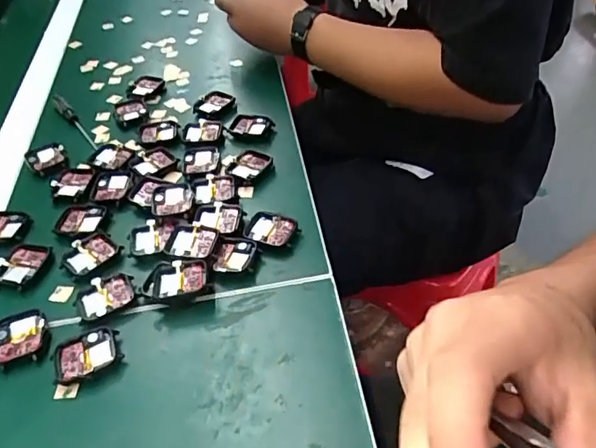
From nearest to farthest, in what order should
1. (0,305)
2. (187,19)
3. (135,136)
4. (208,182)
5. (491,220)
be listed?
(0,305) < (208,182) < (135,136) < (491,220) < (187,19)

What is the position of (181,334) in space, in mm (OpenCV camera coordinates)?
(-90, 85, 396)

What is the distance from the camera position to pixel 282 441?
0.327m

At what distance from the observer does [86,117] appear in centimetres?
61.1

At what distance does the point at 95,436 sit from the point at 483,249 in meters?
0.605

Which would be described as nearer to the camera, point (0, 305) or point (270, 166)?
point (0, 305)

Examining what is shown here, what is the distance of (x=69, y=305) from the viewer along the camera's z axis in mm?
416

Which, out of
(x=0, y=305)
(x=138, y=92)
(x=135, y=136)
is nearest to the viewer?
(x=0, y=305)

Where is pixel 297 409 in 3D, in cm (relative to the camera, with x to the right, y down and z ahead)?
(0.0, 12.6, 34.3)

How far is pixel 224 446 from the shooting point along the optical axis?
1.080 ft

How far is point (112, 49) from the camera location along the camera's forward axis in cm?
73.8

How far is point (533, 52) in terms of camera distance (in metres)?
0.516

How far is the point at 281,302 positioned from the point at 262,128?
0.233m

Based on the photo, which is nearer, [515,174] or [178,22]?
[515,174]

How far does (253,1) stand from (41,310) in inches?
16.37

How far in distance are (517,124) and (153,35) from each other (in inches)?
21.23

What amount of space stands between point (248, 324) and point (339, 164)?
0.413 meters

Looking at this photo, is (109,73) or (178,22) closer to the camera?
(109,73)

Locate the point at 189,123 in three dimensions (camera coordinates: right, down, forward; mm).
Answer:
(-122, -114, 582)

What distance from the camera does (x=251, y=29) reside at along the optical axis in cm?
66.3

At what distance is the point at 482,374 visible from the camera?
0.157 meters

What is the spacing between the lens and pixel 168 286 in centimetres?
40.5

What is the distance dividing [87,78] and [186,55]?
0.134 metres
